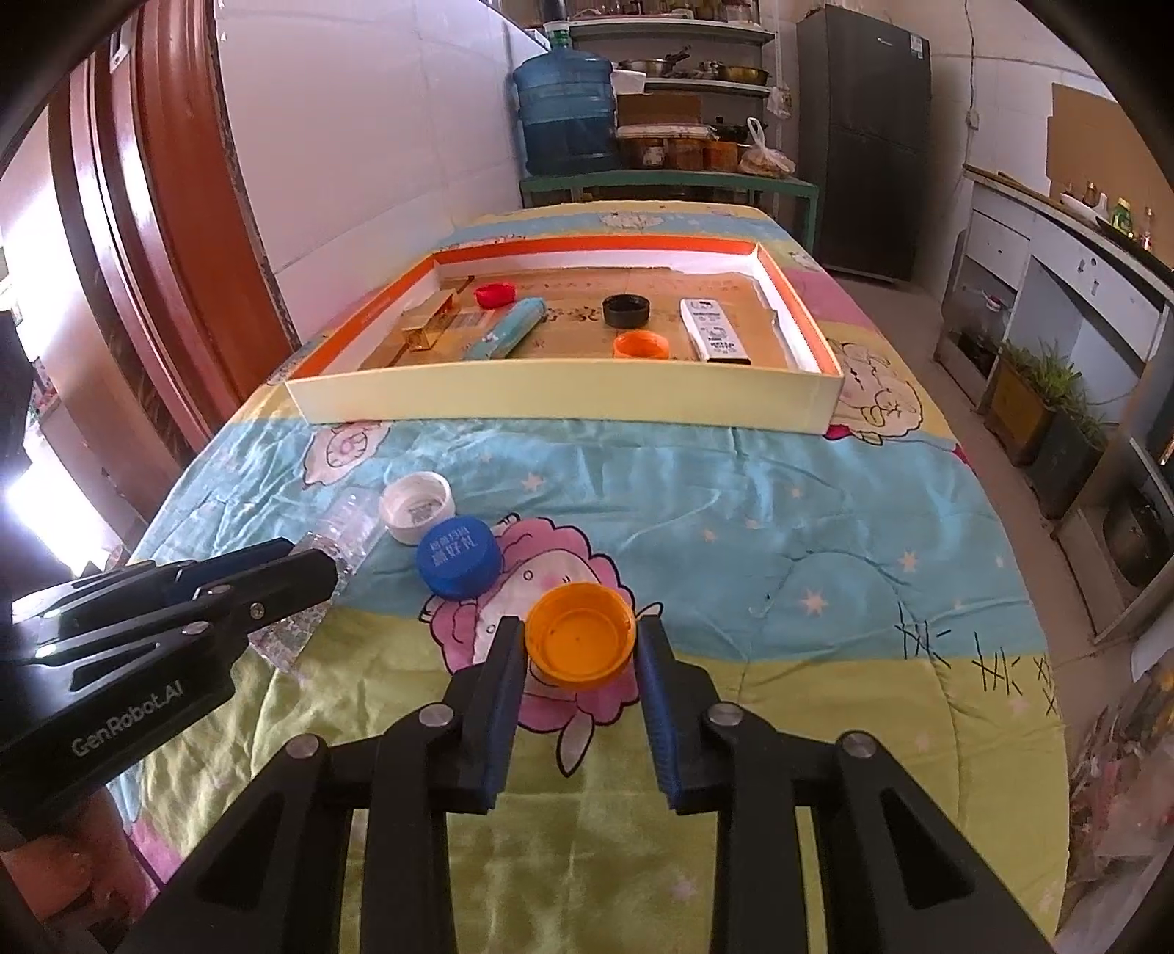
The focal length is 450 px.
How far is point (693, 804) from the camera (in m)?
0.07
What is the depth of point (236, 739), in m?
0.12
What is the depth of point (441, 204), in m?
0.58
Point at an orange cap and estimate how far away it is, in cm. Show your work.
Position in the image: (580, 630)
Endpoints: (542, 595), (619, 672)
Size in the image = √((619 − 542)² + (672 − 595)²) = 109 px
Actual size ≈ 3.1 cm
Depth = focal length × actual size ÷ size in the image = 450 × 3.1 ÷ 109 = 12.8 cm
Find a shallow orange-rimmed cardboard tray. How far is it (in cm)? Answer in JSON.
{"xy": [792, 395], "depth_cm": 18.3}
